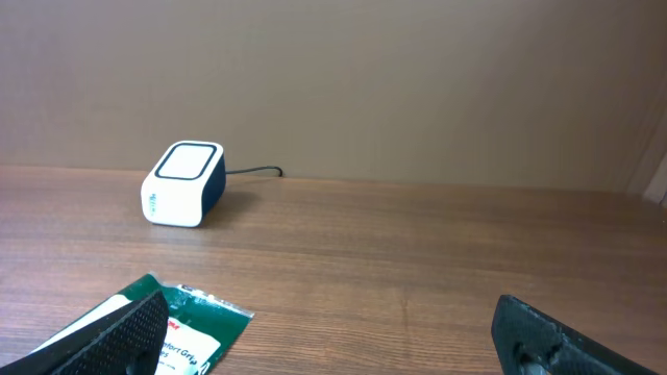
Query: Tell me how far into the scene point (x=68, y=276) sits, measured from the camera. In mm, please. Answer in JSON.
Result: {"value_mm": 375}
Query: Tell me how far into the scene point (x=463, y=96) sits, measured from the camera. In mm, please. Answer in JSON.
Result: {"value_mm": 564}
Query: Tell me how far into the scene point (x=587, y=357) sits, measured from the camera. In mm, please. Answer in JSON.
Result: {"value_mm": 61}
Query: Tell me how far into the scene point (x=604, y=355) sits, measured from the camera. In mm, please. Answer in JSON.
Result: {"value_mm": 61}
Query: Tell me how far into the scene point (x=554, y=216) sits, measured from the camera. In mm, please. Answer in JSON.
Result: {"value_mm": 535}
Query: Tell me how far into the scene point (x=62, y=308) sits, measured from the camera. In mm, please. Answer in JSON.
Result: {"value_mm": 332}
